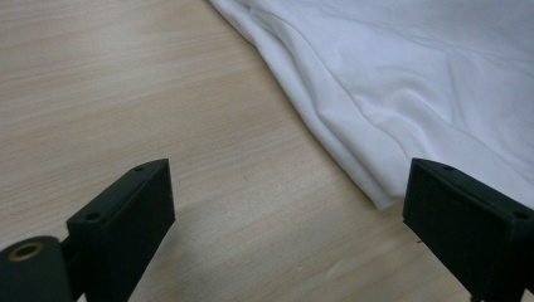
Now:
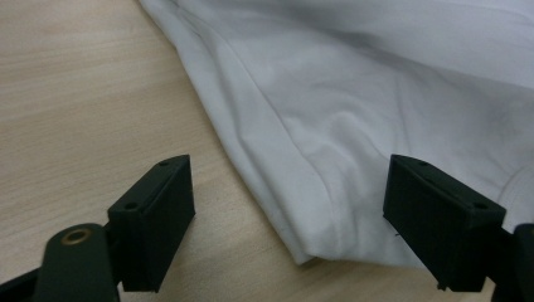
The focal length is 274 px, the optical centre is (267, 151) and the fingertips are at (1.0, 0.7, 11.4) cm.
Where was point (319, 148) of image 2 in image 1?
[387, 118]
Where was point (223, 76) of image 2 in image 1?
[299, 62]
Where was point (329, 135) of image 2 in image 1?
[394, 108]
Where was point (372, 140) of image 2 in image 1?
[433, 110]
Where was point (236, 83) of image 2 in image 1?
[311, 68]
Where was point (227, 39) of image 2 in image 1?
[300, 31]
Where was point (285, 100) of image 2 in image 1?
[353, 80]
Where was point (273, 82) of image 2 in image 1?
[342, 66]
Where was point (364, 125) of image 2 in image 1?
[425, 98]
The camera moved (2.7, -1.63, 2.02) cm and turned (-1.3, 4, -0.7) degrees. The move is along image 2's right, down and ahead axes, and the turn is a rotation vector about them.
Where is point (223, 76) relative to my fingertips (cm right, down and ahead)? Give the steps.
In image 1: (299, 62)
Lens distortion: small
Without the rotation = (299, 62) rotated by (1.3, -4, 0.7) degrees = (281, 56)
Parallax in x = 281 - 223 = 58 px
Pixels from centre = 281 - 267 = 14 px
Depth = (focal length * move right - pixels from centre * move ahead) / parallax = (274 * 2.7 - 14 * 2.02) / 58 = (739.8 - 28.28) / 58 = 711.52 / 58 = 12.3 cm
Right of the camera = (x - centre x) * depth / focal length = (223 - 267) * 12.3 / 274 = -2.0 cm
Down from the camera = (y - centre y) * depth / focal length = (76 - 151) * 12.3 / 274 = -3.4 cm
From the fingertips = (right, down, depth) - fingertips = (-2.0, -3.4, 12.3) - (1.0, 0.7, 11.4) = (-3.0, -4.1, 0.9) cm
Would the fingertips close on that exact spot? no
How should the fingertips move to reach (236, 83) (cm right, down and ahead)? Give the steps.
In image 1: (311, 68)
Lens distortion: small
Without the rotation = (311, 68) rotated by (1.3, -4, 0.7) degrees = (293, 62)
Parallax in x = 293 - 236 = 57 px
Pixels from centre = 293 - 267 = 26 px
Depth = (focal length * move right - pixels from centre * move ahead) / parallax = (274 * 2.7 - 26 * 2.02) / 57 = (739.8 - 52.52) / 57 = 687.28 / 57 = 12.1 cm
Right of the camera = (x - centre x) * depth / focal length = (236 - 267) * 12.1 / 274 = -1.4 cm
Down from the camera = (y - centre y) * depth / focal length = (83 - 151) * 12.1 / 274 = -3.0 cm
From the fingertips = (right, down, depth) - fingertips = (-1.4, -3.0, 12.1) - (1.0, 0.7, 11.4) = (-2.4, -3.7, 0.7) cm
Would the fingertips close on that exact spot? no
